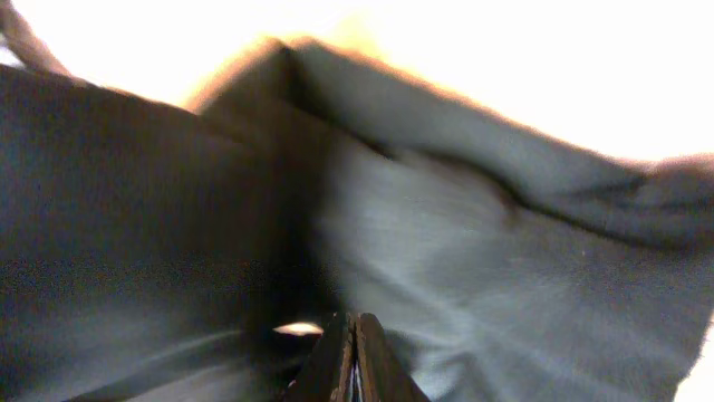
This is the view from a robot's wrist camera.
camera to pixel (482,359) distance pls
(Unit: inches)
6.0in
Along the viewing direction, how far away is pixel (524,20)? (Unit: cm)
11.1cm
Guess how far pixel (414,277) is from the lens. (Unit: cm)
16.0cm
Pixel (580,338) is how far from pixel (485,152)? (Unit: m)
0.074m
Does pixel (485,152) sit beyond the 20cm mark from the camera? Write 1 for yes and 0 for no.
0
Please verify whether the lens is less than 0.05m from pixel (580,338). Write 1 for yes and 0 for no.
0
